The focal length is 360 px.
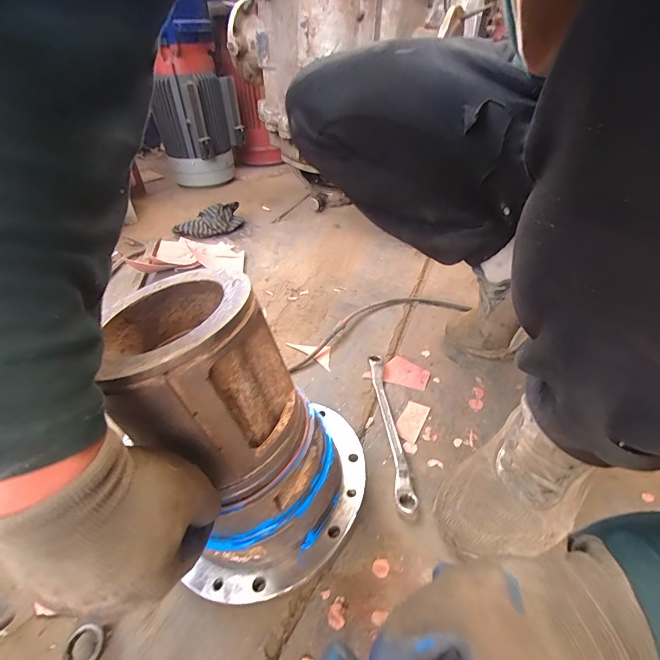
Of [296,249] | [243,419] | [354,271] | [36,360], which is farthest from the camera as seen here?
[296,249]

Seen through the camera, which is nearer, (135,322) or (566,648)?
(566,648)

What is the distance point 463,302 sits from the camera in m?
0.750

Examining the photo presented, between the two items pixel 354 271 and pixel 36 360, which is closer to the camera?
pixel 36 360

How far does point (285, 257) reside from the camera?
0.927 metres

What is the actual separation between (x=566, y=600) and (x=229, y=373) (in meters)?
0.256

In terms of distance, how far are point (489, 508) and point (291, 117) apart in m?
0.593

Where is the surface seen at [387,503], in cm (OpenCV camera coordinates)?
(7.1, 21.5, 44.1)

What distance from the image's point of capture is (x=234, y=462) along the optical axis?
11.78 inches

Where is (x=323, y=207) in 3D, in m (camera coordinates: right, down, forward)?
(-0.023, -0.408, 1.186)

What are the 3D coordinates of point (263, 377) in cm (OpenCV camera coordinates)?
(-6.5, 4.6, 34.6)

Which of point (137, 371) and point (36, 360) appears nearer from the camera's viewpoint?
point (36, 360)

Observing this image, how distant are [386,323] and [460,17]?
29.61 inches

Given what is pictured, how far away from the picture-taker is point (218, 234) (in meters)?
1.035

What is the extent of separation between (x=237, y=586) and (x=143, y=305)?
0.938ft

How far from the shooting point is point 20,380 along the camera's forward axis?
0.526 feet

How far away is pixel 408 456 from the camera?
488 mm

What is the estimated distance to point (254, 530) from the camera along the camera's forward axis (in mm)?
335

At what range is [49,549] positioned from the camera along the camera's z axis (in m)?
0.177

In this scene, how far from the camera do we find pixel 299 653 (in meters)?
0.339

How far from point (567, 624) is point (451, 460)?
31.3 cm

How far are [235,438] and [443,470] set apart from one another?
30.6 centimetres

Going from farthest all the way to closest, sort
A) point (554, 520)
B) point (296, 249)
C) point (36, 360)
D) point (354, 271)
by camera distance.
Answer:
point (296, 249), point (354, 271), point (554, 520), point (36, 360)
